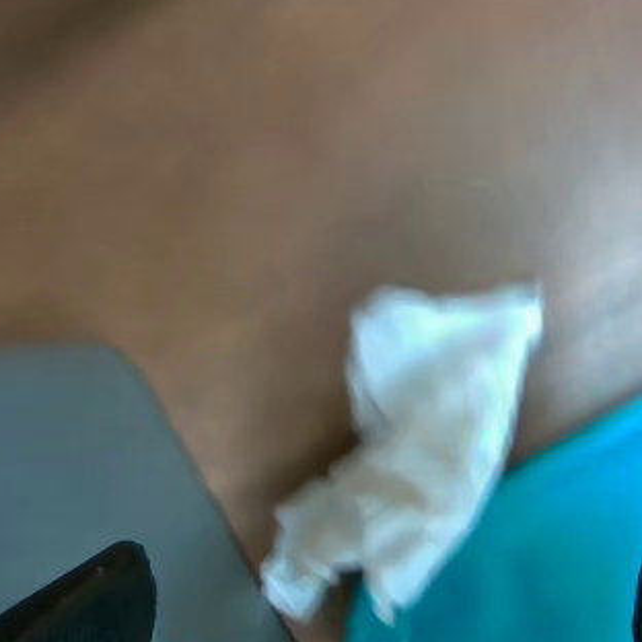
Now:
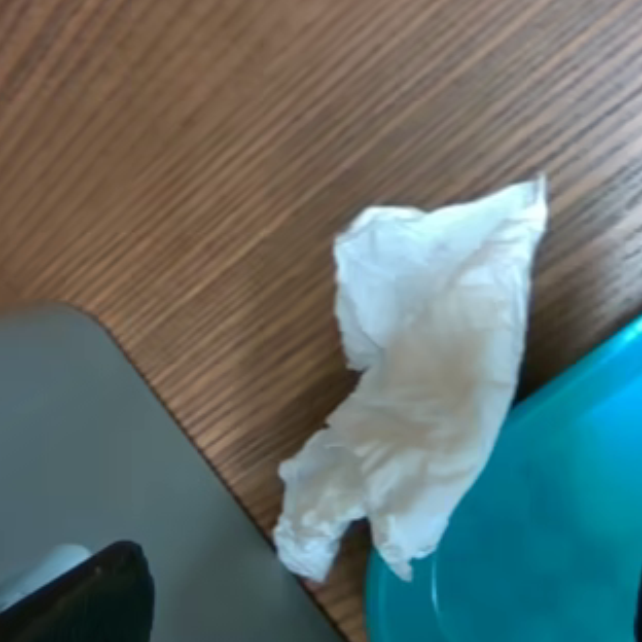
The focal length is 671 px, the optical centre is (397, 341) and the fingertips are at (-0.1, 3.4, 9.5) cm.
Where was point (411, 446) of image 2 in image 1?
[407, 505]
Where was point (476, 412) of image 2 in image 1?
[467, 483]
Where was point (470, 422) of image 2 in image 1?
[461, 491]
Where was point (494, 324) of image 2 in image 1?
[489, 410]
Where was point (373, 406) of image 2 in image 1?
[376, 467]
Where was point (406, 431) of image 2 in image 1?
[403, 492]
